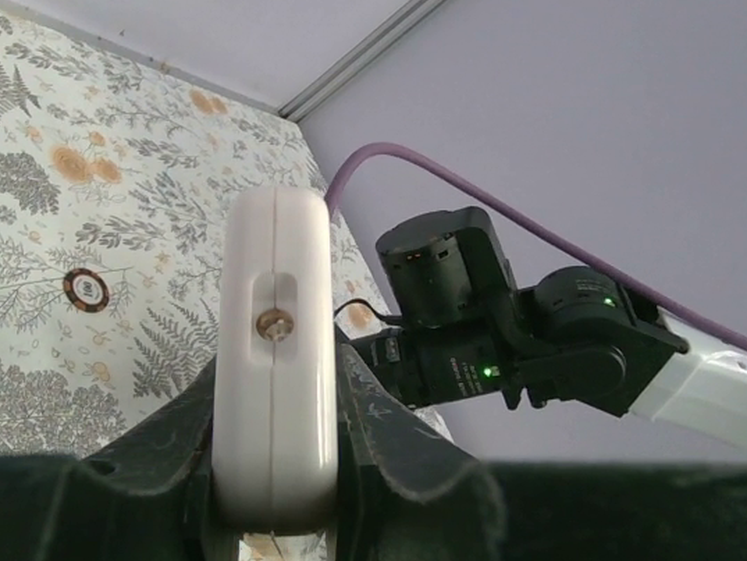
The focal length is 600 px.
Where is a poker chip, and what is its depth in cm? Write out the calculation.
Position in the image: (86, 291)
Edges: (68, 272), (103, 307)
Size in the image = sqrt((103 - 68)^2 + (307 - 272)^2) = 49 px
Real size: about 3.9 cm
Depth = focal length * real size / size in the image = 600 * 3.9 / 49 = 47.8 cm
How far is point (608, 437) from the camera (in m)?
0.771
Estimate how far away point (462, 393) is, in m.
0.381
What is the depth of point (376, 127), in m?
0.962
